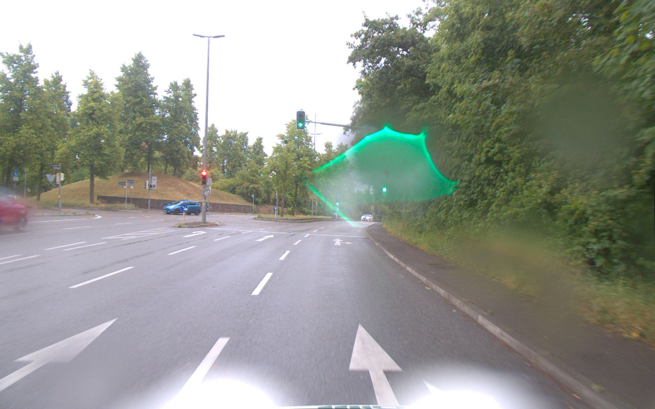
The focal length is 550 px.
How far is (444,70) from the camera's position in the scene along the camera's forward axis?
50.4 feet

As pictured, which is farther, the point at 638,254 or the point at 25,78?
the point at 25,78

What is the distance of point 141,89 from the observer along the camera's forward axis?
73.6 meters

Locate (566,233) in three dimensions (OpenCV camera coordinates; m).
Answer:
(4.03, 0.54, 9.53)

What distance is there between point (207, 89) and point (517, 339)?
101 ft

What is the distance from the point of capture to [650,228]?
24.1ft

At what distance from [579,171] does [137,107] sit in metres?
70.7

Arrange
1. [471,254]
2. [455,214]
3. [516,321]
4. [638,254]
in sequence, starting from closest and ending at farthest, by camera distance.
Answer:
[516,321], [638,254], [471,254], [455,214]

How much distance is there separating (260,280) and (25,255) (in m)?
6.66

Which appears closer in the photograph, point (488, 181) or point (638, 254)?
point (638, 254)

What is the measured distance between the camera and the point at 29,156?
4585 centimetres

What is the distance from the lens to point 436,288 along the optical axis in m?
10.2

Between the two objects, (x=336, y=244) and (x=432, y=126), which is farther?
(x=336, y=244)

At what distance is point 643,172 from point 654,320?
6.34 feet

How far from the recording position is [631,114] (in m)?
8.19

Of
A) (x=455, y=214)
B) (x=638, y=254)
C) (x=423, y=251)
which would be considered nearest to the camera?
(x=638, y=254)

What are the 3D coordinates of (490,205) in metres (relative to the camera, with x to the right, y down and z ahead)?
(4.19, 0.11, 14.64)

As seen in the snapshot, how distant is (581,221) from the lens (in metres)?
9.24

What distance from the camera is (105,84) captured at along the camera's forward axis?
60249 mm

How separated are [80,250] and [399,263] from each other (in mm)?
9021

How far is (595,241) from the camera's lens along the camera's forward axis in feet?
28.2

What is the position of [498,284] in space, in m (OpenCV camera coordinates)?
(3.17, 1.53, 10.56)

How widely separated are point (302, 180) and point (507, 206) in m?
49.6
